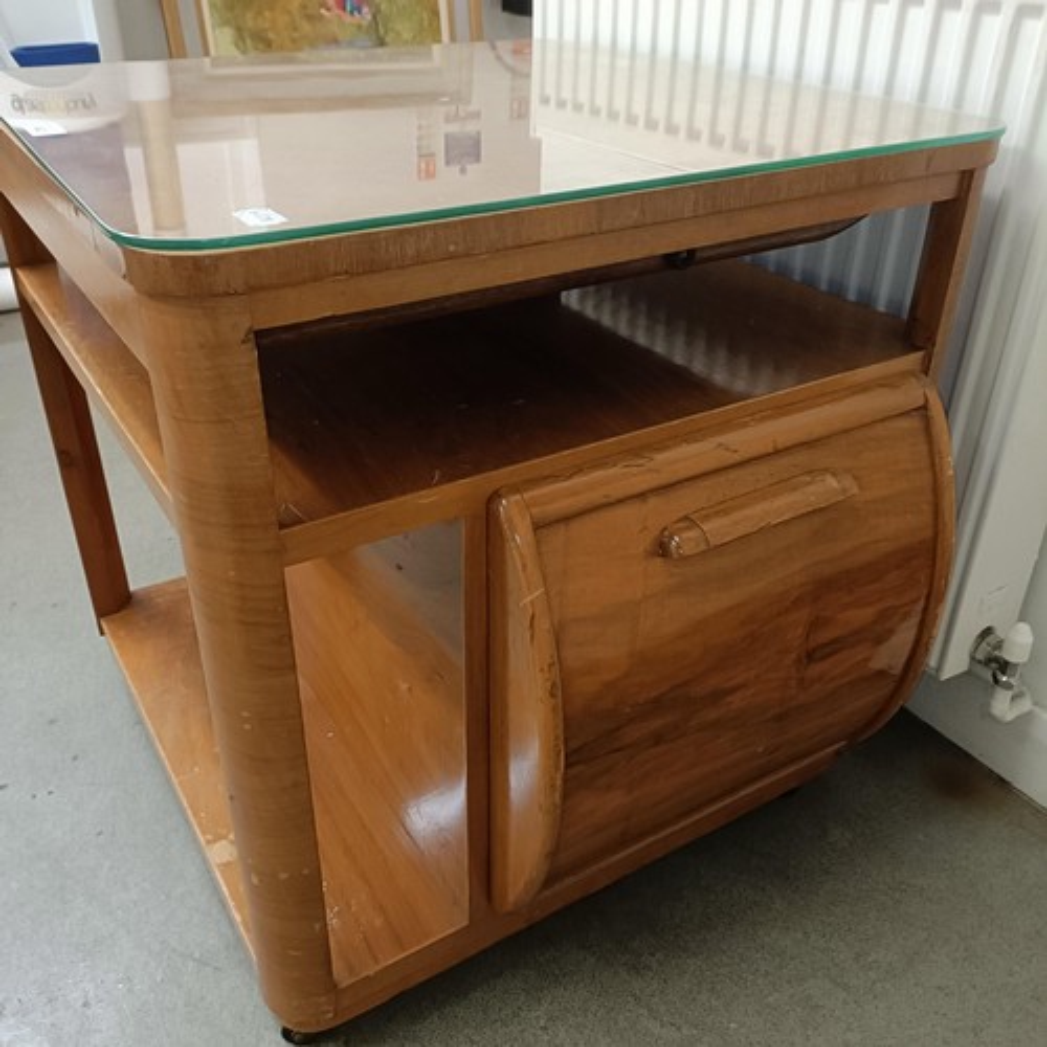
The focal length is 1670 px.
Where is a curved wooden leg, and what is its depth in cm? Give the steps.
Pixel: (243, 637)
Opposite edges: (193, 304), (306, 1027)
Span in the image = sqrt((306 - 193)^2 + (1027 - 304)^2) = 732 px
Physical span: about 43.6 cm
Distance from the camera = focal length * physical span / span in the image = 1670 * 43.6 / 732 = 99.5 cm
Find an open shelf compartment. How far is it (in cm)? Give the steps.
Pixel: (543, 382)
Opposite edges: (273, 444), (895, 319)
Span in the image = sqrt((895 - 273)^2 + (444 - 319)^2) = 634 px
Physical span: about 44.4 cm
Distance from the camera = focal length * physical span / span in the image = 1670 * 44.4 / 634 = 117.0 cm
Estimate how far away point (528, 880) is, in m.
1.139
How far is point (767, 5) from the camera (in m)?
1.351
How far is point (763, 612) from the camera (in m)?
1.145
